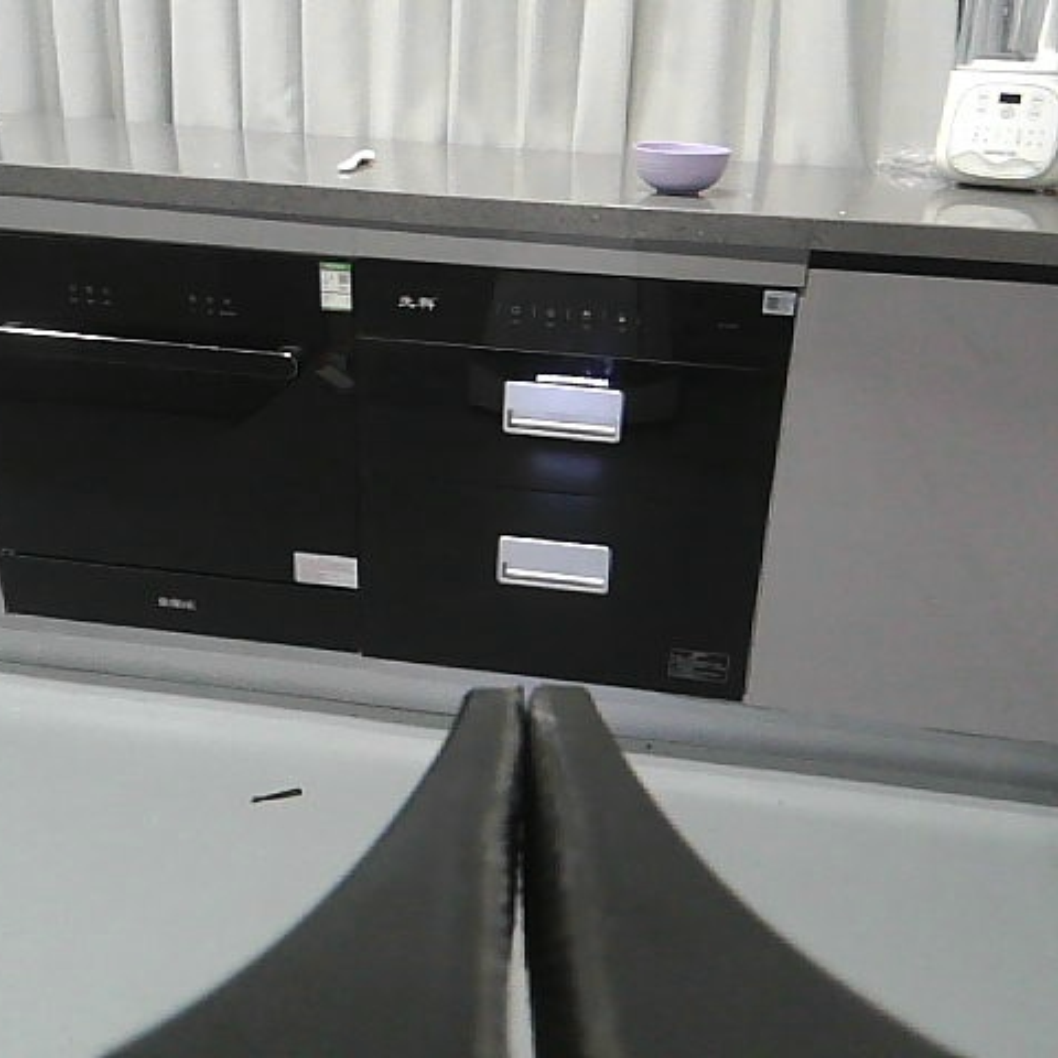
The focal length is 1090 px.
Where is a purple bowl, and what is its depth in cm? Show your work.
Pixel: (675, 166)
Endpoints: (638, 167), (724, 167)
Size in the image = 724 - 638 = 86 px
Physical size ~ 11.2 cm
Depth = focal length * physical size / size in the image = 1090 * 11.2 / 86 = 142.0 cm
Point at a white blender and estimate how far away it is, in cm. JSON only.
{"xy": [1012, 131], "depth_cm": 157.5}
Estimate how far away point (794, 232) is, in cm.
133.4
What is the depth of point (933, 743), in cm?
160.3
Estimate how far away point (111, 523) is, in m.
1.664
